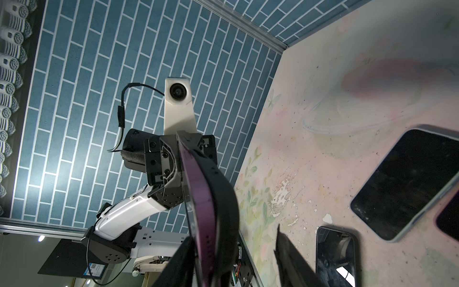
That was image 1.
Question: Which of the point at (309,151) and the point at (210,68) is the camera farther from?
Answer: point at (210,68)

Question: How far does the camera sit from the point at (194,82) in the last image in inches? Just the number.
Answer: 27.3

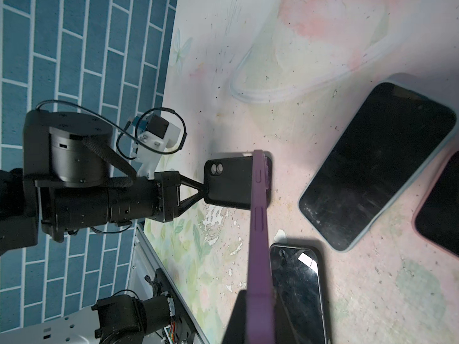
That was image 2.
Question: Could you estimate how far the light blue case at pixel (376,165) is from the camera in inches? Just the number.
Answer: 6.9

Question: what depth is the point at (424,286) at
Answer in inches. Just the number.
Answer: 6.0

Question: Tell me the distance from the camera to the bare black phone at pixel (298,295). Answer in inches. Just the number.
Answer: 9.3

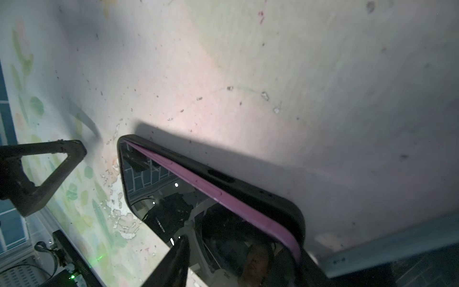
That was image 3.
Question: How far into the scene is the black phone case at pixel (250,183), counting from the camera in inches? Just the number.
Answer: 3.9

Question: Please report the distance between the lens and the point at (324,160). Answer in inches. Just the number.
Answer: 3.1

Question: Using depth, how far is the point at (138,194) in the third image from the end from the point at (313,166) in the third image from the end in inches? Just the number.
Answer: 15.7

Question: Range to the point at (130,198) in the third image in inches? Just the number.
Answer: 5.5

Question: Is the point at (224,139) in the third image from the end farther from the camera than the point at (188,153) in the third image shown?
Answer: Yes

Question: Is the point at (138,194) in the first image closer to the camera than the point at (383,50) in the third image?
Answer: No

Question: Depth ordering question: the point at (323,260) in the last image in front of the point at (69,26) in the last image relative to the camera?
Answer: Yes

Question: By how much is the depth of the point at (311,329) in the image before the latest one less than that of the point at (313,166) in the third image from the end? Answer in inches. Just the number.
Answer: 6.7

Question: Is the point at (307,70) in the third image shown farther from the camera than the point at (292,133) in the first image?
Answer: No

